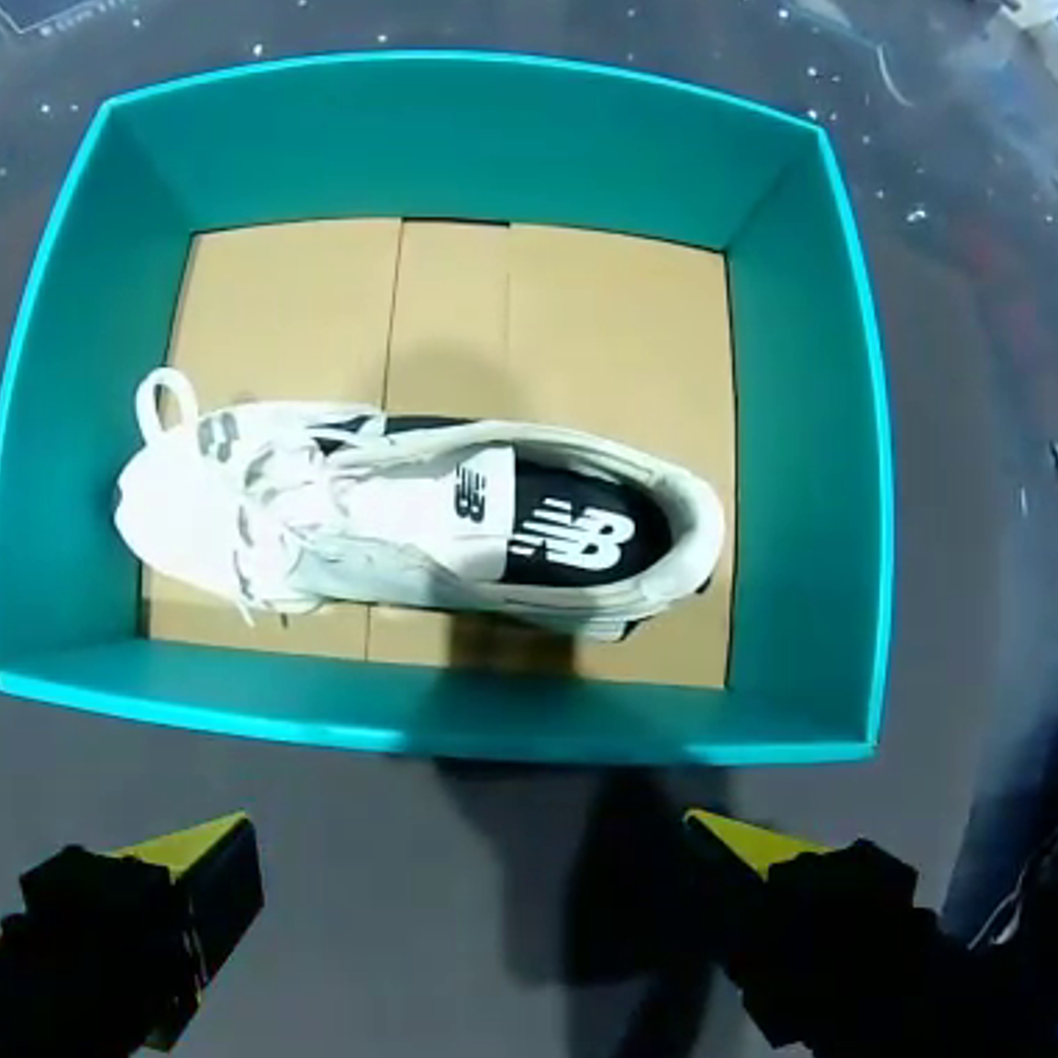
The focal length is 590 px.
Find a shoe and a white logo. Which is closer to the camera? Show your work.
Shoe: at (285, 508), depth ≈ 23.1 cm
White logo: at (583, 541), depth ≈ 27.3 cm
Comparison: 23.1 < 27.3
Answer: shoe
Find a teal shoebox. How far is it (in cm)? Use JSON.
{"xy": [396, 132], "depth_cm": 23.0}
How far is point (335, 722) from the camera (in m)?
0.191
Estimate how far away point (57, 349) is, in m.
0.206
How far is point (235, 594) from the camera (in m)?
0.263
